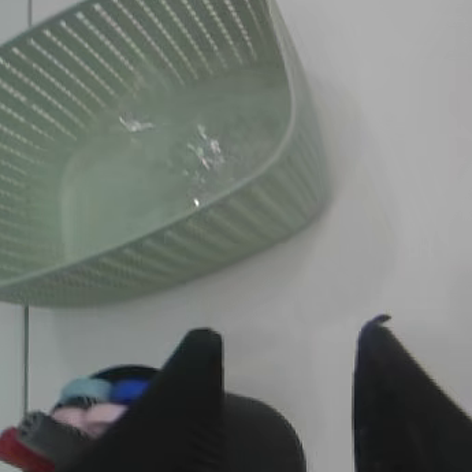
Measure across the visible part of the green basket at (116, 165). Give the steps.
True span ≈ 16.8 cm
Edge pixels: (56, 16), (165, 287)
Span in the image = √((165 - 56)² + (287 - 16)²) = 292 px
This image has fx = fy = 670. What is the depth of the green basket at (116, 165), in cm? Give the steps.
Depth = focal length · true span / span in the image = 670 · 16.8 / 292 = 38.5 cm
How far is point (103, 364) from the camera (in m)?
0.39
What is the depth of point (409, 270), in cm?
34.3
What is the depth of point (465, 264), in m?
0.33
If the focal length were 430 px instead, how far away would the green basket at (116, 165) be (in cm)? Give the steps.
Depth = focal length · true span / span in the image = 430 · 16.8 / 292 = 24.7 cm
